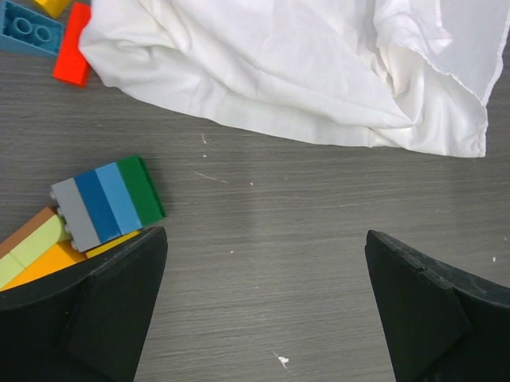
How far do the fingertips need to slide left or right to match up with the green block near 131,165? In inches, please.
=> About 4.8 inches left.
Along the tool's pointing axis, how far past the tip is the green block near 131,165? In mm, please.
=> About 137 millimetres.
